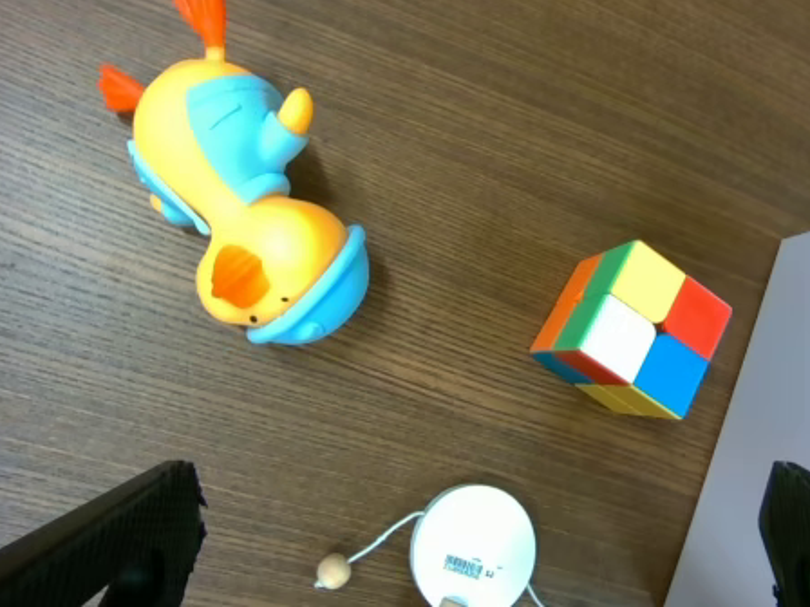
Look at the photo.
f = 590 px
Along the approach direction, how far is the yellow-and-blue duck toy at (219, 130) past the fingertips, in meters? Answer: 0.116 meters
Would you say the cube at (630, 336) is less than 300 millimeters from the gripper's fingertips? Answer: yes
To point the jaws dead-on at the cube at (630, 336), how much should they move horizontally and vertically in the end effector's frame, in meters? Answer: right by 0.054 meters; down by 0.040 meters
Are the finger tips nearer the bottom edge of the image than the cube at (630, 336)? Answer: yes
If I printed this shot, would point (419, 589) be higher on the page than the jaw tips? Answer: no
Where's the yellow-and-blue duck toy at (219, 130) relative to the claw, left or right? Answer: left
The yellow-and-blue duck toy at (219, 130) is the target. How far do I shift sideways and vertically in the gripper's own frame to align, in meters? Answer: left by 0.083 meters; up by 0.034 meters
